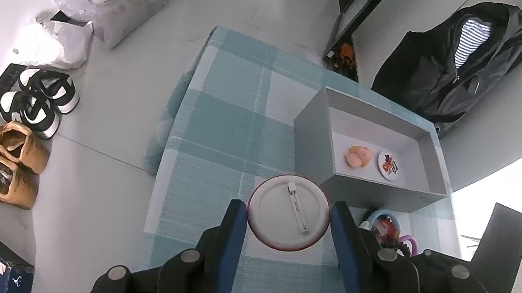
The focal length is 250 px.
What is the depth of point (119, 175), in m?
0.527
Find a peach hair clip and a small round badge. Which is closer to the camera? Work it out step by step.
Peach hair clip: at (356, 156), depth ~ 29.0 cm
Small round badge: at (389, 167), depth ~ 31.9 cm
Compare the depths: 29.0 < 31.9
Closer to the camera: peach hair clip
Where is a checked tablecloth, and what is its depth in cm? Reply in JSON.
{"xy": [222, 146], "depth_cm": 22.9}
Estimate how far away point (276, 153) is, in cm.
25.5
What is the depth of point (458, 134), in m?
0.517
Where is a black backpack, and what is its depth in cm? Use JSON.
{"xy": [463, 60], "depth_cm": 41.1}
